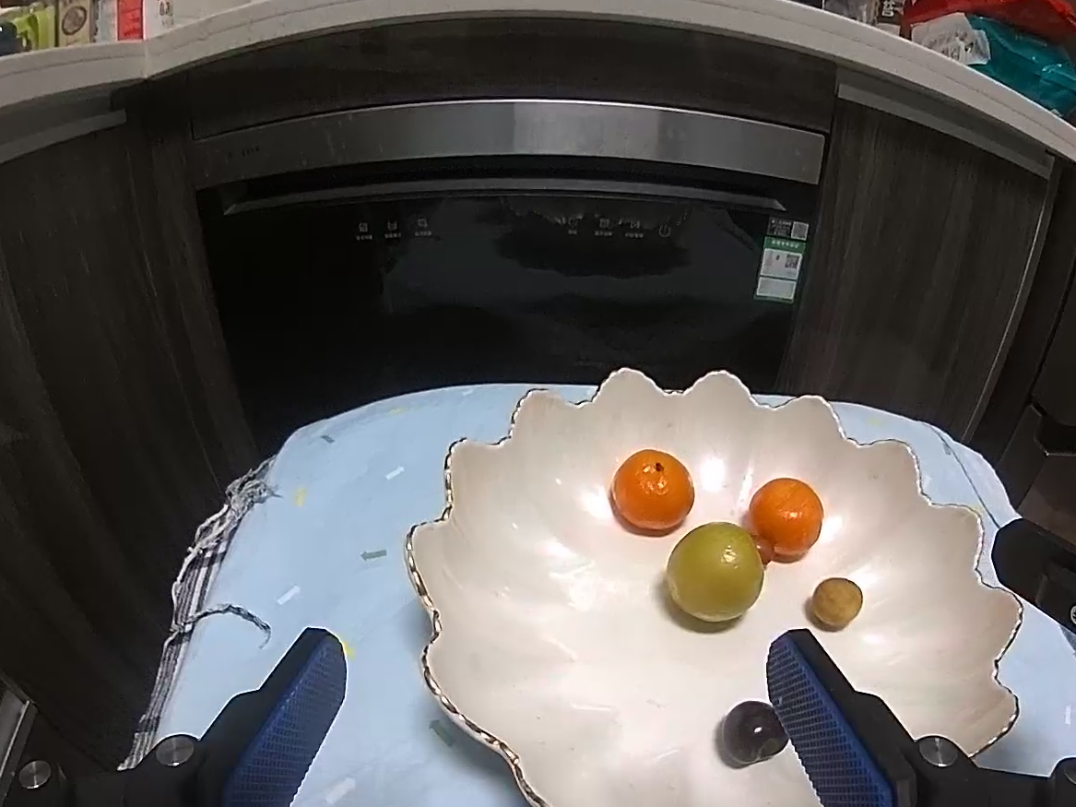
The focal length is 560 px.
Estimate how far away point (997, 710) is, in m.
0.16
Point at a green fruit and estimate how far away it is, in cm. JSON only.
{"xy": [713, 574], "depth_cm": 24.7}
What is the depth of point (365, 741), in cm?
21.8
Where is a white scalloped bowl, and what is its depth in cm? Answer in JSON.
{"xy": [560, 652], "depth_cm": 25.5}
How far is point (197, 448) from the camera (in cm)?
53.0
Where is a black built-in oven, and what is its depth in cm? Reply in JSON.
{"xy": [431, 244], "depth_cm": 46.8}
